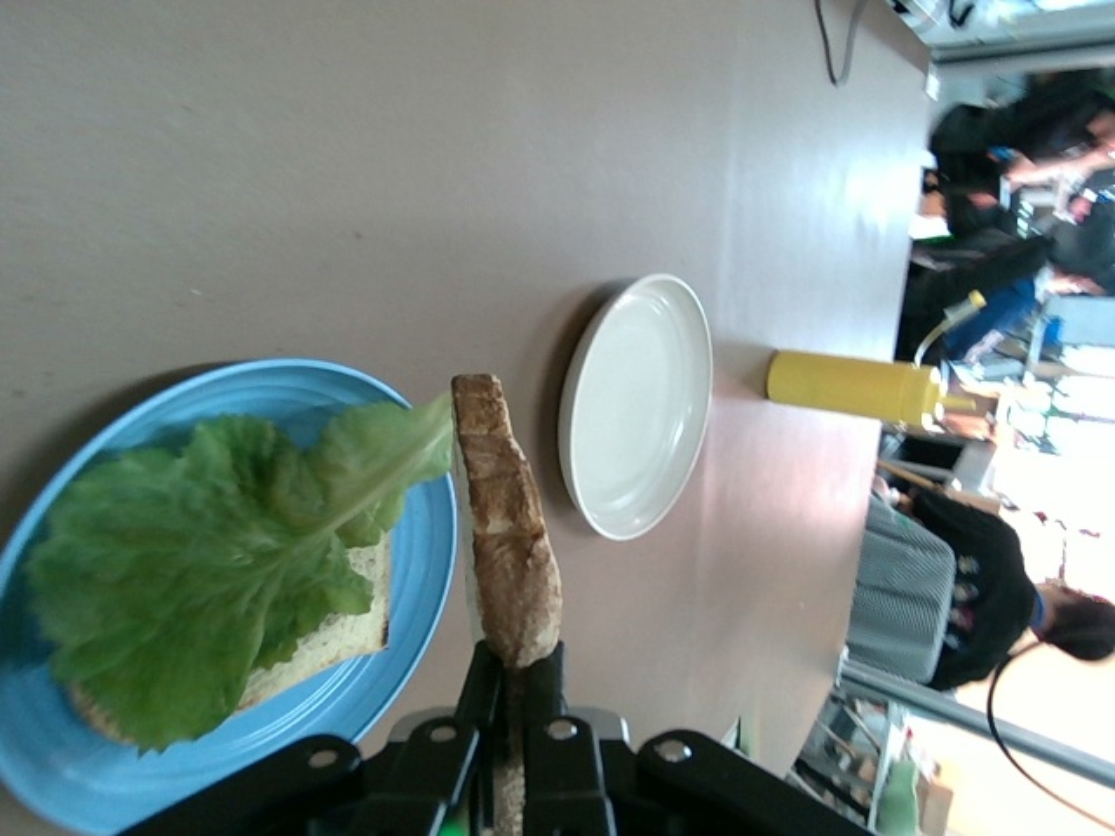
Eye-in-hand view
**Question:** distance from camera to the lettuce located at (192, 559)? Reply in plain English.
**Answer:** In camera coordinates, the lettuce located at (192, 559) has a depth of 25.1 centimetres.

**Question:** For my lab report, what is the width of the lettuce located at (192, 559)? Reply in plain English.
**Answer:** The width of the lettuce located at (192, 559) is 9.7 centimetres.

